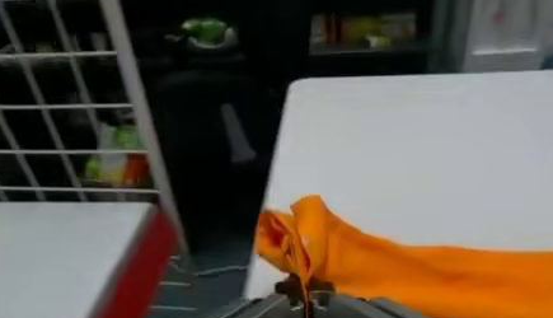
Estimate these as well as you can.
how far away is the point at column 402, row 0 from the camera in this shot
Use centimetres. Reply in plain English. The depth of the point at column 402, row 0 is 180.3 cm.
how far away is the point at column 322, row 56 from the camera in this shot
Use centimetres. Reply in plain English. The depth of the point at column 322, row 56 is 173.8 cm.
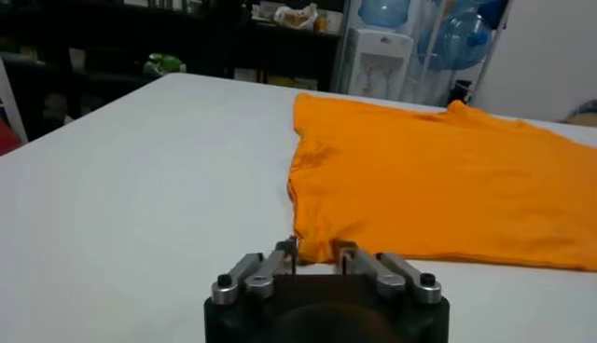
how far away is the point at column 534, row 90 from the camera in this shot
Use centimetres. Reply in plain English. The depth of the point at column 534, row 90 is 209.6 cm.
how far away is the point at column 30, row 198 from the camera in this shot
Use centimetres. Reply in plain English. The depth of the point at column 30, row 198 is 22.9 cm.
